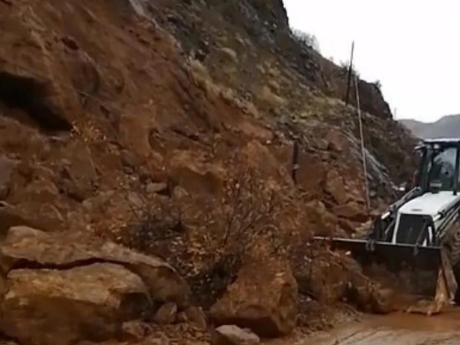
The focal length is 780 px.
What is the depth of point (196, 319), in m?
8.672
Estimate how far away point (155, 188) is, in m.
11.742
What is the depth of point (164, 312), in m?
8.344
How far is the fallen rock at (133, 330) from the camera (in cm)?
776.6
